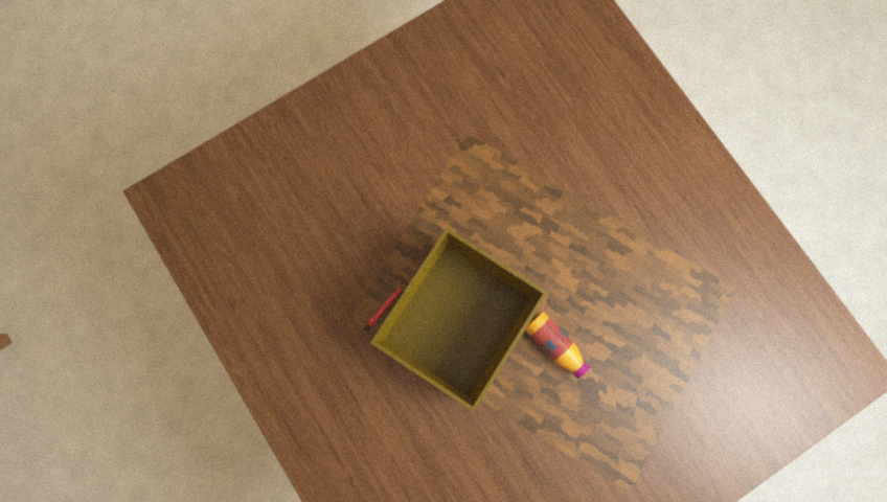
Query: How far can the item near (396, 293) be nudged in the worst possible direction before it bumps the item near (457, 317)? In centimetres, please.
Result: 1.5 cm
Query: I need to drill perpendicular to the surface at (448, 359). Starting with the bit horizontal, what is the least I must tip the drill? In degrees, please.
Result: 90 deg
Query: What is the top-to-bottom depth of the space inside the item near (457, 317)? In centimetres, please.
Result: 12.0 cm
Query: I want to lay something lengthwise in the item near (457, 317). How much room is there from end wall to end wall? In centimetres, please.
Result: 20.6 cm
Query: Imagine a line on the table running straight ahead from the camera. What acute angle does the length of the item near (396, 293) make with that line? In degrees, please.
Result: 38 deg
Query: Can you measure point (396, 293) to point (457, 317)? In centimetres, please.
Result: 11.6 cm
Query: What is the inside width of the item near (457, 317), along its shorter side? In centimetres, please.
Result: 17.9 cm
